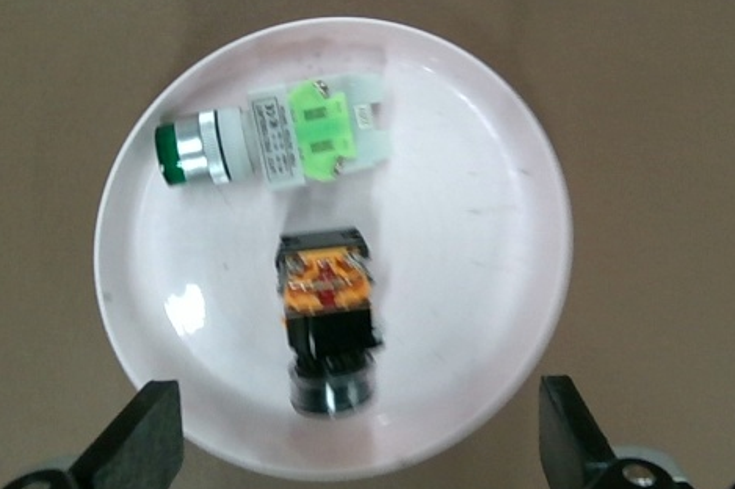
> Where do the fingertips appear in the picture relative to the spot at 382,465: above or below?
Above.
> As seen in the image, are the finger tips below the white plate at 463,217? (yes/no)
Yes.
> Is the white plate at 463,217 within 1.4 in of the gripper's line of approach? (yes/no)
No.
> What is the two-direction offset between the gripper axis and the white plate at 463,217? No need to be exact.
Right 4 cm, up 3 cm.
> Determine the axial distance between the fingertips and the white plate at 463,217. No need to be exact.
Approximately 10 cm.
